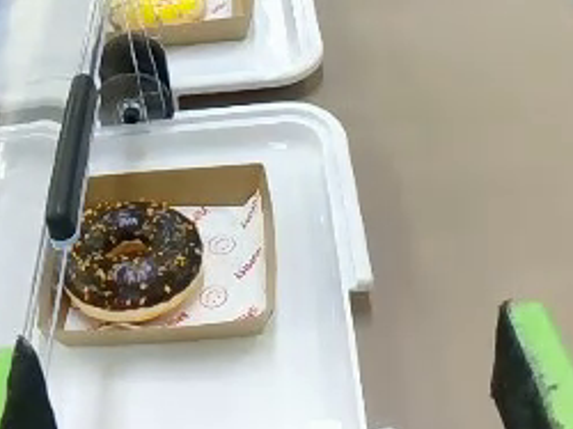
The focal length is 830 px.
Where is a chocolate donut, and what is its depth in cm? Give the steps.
Position in the image: (136, 253)
Opposite edges: (72, 262), (200, 262)
Size in pixels = 200 - 72 = 128 px
Real size ≈ 8.1 cm
Depth = focal length × real size / size in pixels = 830 × 8.1 / 128 = 52.5 cm
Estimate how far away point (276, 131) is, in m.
0.61
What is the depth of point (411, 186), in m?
0.57
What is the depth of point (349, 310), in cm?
47.4
